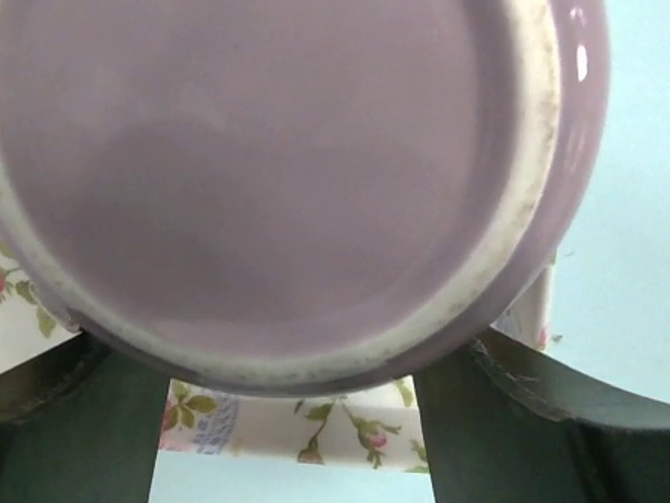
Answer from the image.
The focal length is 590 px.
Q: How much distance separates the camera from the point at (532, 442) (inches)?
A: 2.9 in.
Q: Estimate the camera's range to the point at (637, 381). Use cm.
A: 17.1 cm.
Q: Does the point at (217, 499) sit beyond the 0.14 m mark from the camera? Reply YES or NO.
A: YES.
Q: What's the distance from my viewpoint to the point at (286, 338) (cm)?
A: 7.5 cm.
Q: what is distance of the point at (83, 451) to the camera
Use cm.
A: 8.5 cm.
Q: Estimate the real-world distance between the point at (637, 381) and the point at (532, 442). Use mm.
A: 117 mm.
